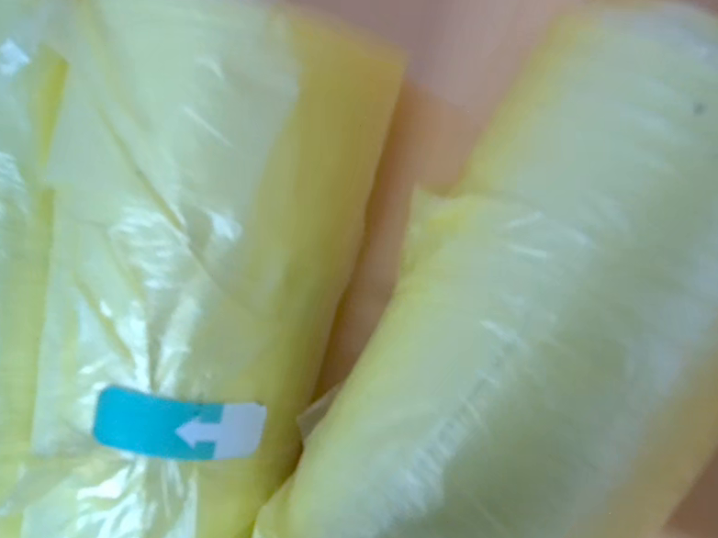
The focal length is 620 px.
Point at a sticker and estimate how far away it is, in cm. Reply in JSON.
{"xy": [140, 423], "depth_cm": 10.5}
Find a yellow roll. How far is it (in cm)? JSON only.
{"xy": [630, 254], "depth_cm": 8.0}
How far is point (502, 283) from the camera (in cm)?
8.5
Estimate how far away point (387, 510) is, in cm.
8.8
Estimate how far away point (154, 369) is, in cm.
10.3
